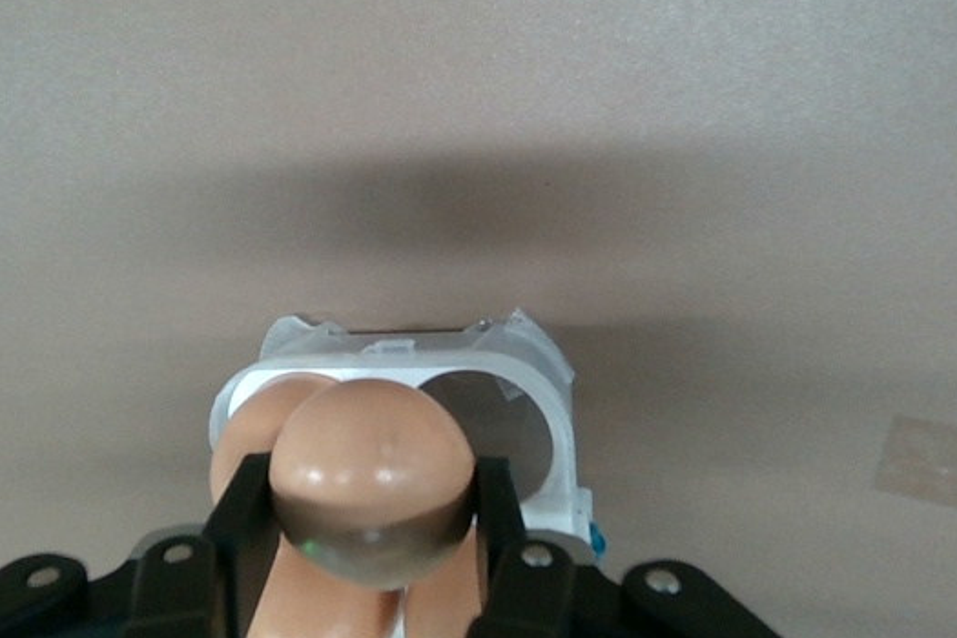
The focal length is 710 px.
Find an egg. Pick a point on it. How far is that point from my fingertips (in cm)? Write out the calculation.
Where the fingertips would meet: at (381, 496), depth ≈ 16.4 cm
Egg: at (372, 463), depth ≈ 13.0 cm
Ahead = object depth - fingertip depth = 13.0 - 16.4 = -3.4 cm
Right of the fingertips ≈ 0.1 cm
Down from the fingertips ≈ -1.8 cm
Straight-line distance = sqrt(ahead^2 + right^2 + down^2) = sqrt((-3.4)^2 + 0.1^2 + (-1.8)^2) = 3.8 cm
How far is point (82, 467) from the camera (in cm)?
25.9
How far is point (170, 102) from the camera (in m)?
0.224
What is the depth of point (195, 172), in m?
0.226
